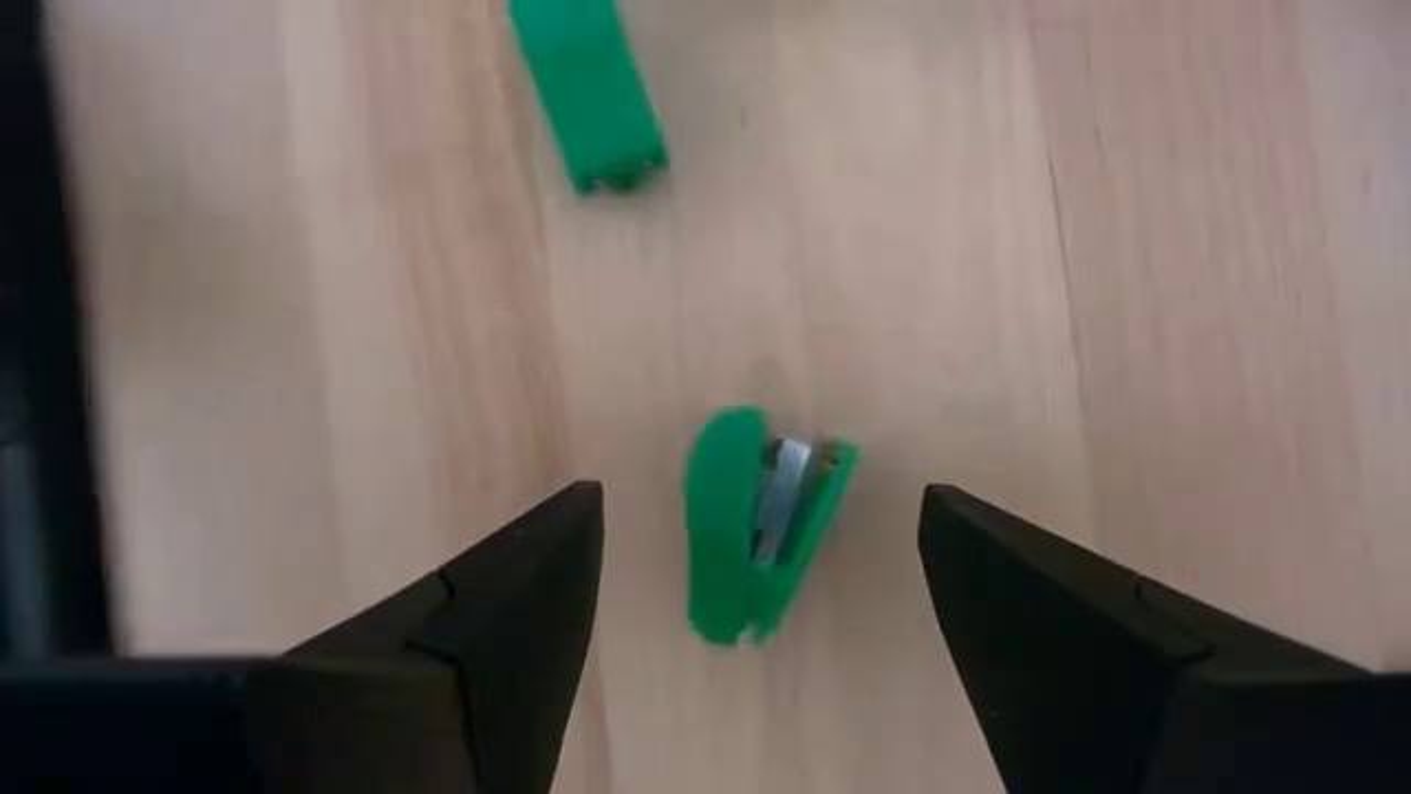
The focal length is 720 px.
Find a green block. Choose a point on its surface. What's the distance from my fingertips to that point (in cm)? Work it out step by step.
Where the fingertips would meet: pixel (774, 520), depth ~ 10.9 cm
Green block: pixel (569, 34), depth ~ 11.7 cm
Ahead = object depth - fingertip depth = 11.7 - 10.9 = 0.8 cm
Right of the fingertips ~ -3.3 cm
Down from the fingertips ~ -7.8 cm
Total distance = sqrt(ahead**2 + right**2 + down**2) = sqrt(0.8**2 + (-3.3)**2 + (-7.8)**2) = 8.5 cm
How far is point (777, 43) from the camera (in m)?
0.133
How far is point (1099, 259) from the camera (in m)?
0.131
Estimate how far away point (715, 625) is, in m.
0.119
